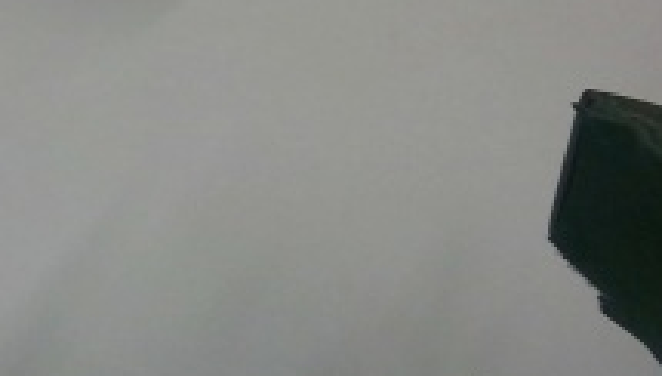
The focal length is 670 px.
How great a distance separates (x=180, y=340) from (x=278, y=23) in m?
0.126

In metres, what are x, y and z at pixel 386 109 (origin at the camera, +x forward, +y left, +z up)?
(0.206, -0.016, 0.024)

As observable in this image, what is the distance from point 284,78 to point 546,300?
0.102m

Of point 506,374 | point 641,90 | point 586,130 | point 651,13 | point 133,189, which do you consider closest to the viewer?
point 586,130

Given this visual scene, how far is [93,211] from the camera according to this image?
18.1 cm

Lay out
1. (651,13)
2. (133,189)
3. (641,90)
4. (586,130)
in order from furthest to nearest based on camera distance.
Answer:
(651,13), (641,90), (133,189), (586,130)

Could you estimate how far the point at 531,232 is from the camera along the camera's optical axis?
0.575ft

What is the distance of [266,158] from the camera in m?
0.194

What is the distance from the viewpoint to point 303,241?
0.570ft

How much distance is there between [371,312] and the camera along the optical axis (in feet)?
0.527

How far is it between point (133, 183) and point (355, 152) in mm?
64

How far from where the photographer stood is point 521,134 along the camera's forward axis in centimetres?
19.8

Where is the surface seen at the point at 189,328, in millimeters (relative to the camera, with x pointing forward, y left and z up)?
(157, 34, -33)

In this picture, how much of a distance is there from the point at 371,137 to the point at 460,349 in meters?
0.068

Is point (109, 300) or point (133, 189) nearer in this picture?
point (109, 300)

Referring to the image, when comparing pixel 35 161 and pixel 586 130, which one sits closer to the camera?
pixel 586 130

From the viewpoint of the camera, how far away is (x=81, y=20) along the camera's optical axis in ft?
0.798

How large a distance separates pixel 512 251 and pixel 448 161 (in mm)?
32

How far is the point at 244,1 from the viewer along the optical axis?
247mm

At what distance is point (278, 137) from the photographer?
0.199 metres

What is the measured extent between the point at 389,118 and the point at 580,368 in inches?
3.31

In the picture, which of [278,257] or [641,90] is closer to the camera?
[278,257]

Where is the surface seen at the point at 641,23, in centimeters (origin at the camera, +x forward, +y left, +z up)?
(22.9, -9.7, 5.3)
